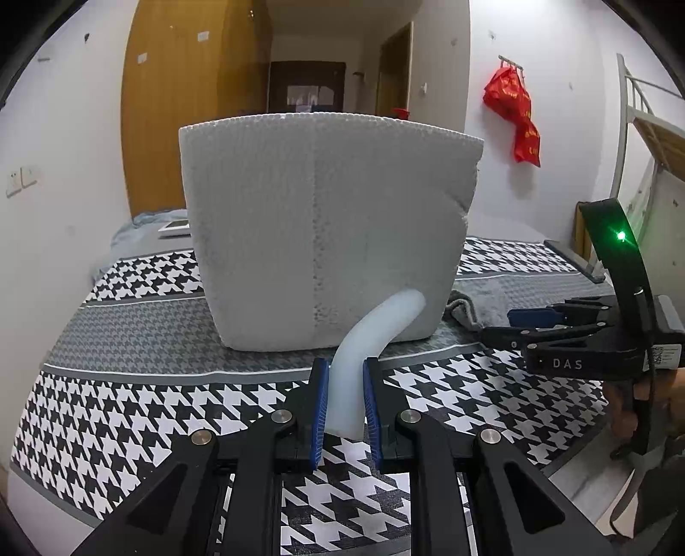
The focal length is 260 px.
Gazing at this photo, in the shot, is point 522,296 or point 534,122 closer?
point 522,296

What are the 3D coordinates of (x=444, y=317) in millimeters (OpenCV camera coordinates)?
(95, 19, 238)

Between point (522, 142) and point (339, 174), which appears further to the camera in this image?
point (522, 142)

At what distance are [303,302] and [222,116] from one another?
1.43m

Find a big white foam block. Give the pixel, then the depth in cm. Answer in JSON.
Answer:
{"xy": [325, 239], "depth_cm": 14.4}

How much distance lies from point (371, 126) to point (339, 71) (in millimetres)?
3926

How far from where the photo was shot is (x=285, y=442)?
2.82 inches

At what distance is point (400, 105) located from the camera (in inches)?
75.81

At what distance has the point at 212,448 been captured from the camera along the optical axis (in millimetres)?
62

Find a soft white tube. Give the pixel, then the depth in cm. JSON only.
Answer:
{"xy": [372, 338], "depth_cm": 14.5}

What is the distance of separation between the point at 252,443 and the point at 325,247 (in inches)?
4.30

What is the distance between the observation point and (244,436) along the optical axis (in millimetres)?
73

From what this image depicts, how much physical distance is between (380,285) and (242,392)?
11.8cm

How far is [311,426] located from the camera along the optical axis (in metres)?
0.08

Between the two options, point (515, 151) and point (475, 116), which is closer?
point (475, 116)

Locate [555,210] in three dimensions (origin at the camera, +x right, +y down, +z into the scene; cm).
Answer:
(159.8, -66.2, 144.0)

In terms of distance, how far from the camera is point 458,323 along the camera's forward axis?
0.763 feet

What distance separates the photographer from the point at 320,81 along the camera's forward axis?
2674mm

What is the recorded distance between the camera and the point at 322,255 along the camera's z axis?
0.15 m
